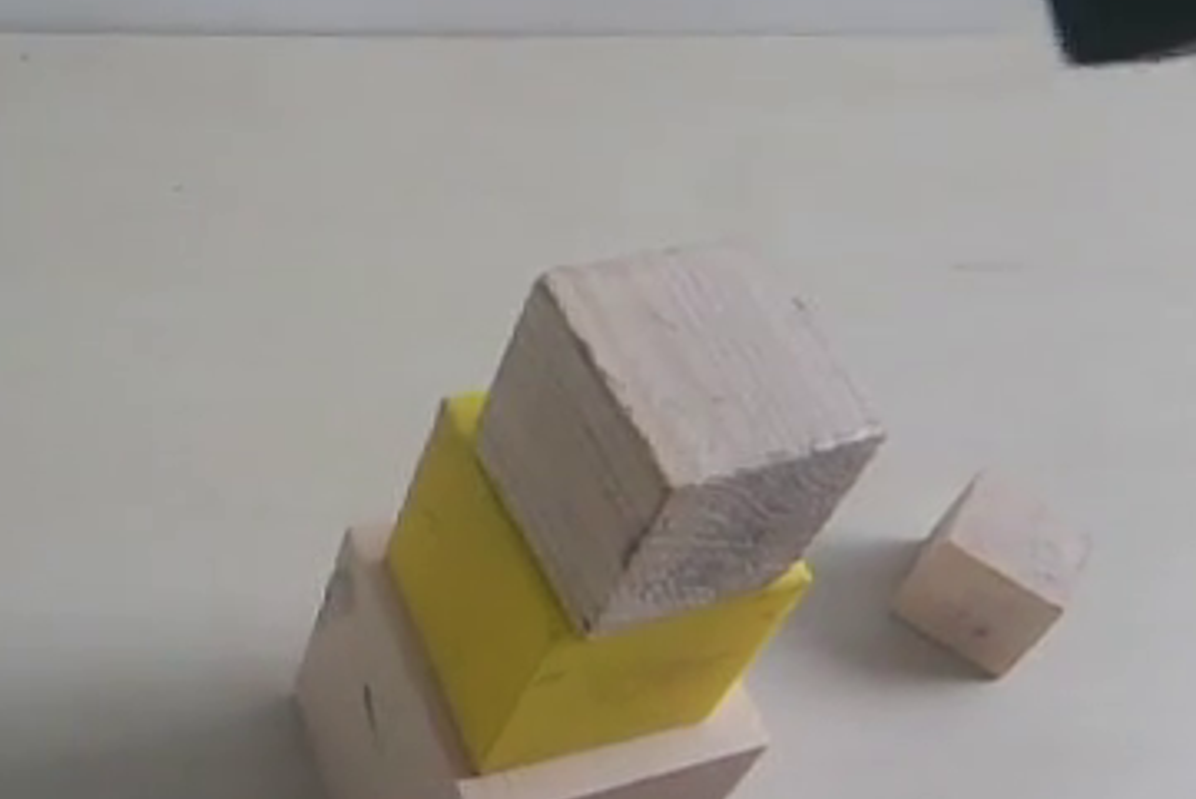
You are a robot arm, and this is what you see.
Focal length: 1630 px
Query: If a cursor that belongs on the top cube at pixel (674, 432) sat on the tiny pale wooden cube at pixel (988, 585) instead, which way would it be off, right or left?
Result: right
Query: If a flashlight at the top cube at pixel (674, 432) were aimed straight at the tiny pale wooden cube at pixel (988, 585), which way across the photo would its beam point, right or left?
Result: right
